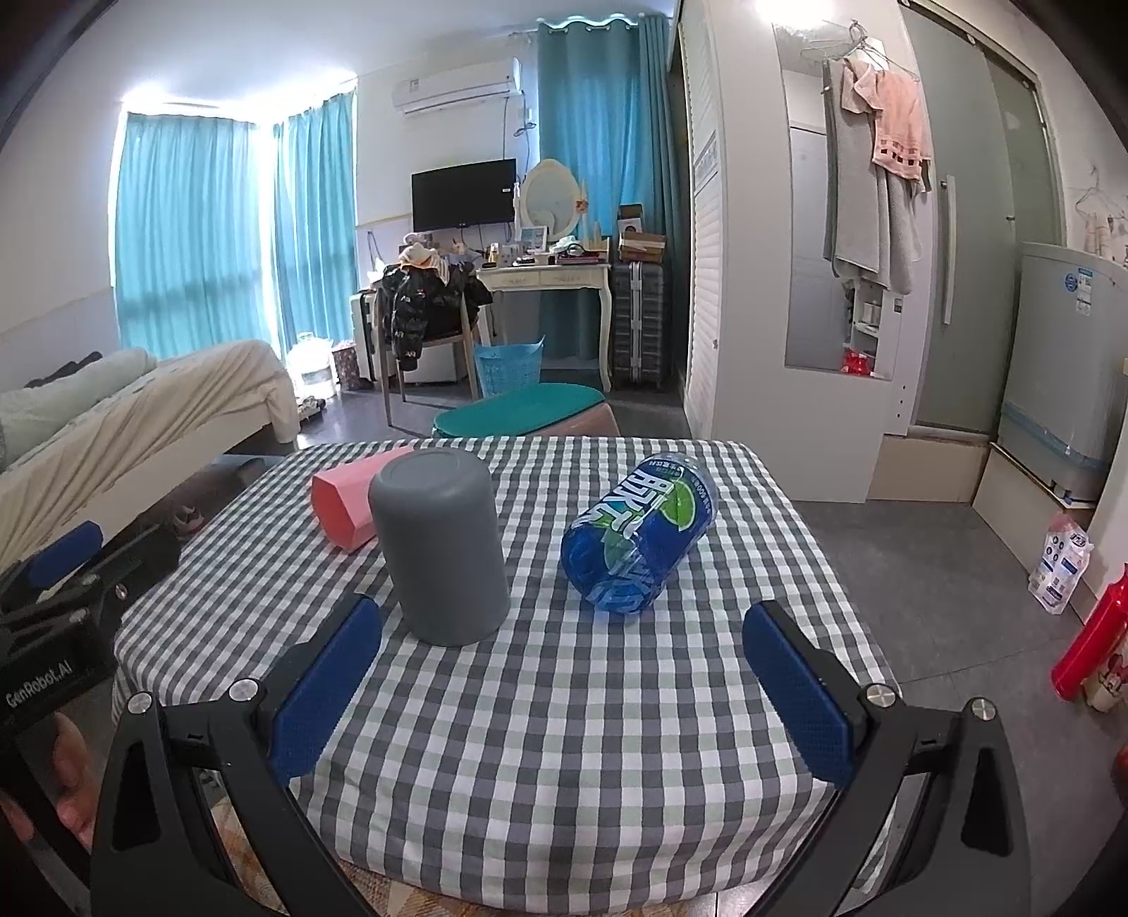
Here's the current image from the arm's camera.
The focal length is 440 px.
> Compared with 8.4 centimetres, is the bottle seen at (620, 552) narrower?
yes
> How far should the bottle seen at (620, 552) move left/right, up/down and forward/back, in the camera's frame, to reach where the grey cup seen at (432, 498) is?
left 9.7 centimetres; up 3.2 centimetres; back 3.3 centimetres
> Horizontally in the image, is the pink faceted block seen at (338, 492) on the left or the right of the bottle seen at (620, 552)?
left
